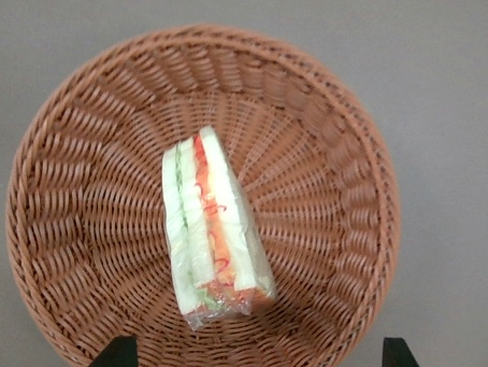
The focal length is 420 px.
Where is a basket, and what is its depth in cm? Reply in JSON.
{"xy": [76, 142], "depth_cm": 32.4}
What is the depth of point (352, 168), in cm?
33.1
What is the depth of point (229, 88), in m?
0.342
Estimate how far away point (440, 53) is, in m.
0.366
